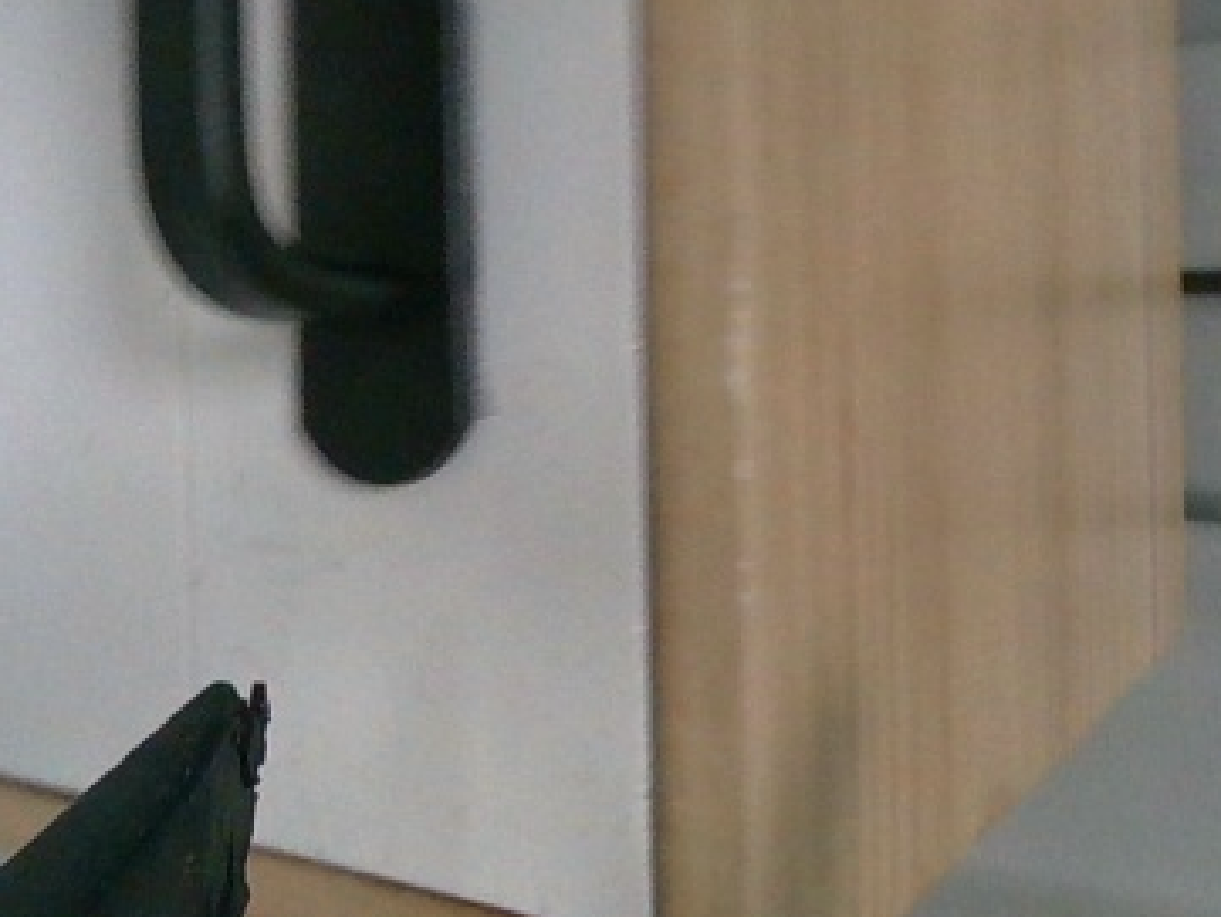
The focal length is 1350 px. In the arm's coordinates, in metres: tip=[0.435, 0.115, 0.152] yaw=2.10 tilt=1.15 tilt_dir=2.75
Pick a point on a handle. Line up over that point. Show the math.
Handle: at (373, 1)
Spot straight below the gripper: (496, 663)
Error right in the image ≈ 0.028 m (as if seen from straight overhead; perspective puts the point's pixel left of the landing spot)
Error up in the image ≈ 0.072 m
Image right, in the arm's axes = (cos(yaw), sin(yaw)) = (cos(2.10), sin(2.10)) = (-0.505, 0.863)
Image up, in the arm's axes = (-sin(yaw), cos(yaw)) = (-0.863, -0.505)
Move = error right × image right + error up × image up = 0.028 × (-0.505, 0.863) + 0.072 × (-0.863, -0.505) = (-0.076, -0.012) m
Goal = tip + move = (0.435, 0.115) + (-0.076, -0.012) = (0.359, 0.103) m
Length of the move = √((-0.076)² + (-0.012)²) = 0.077 m
Lined up before moving (within 0.02 m)? 0.077 ≥ 0.02, so no
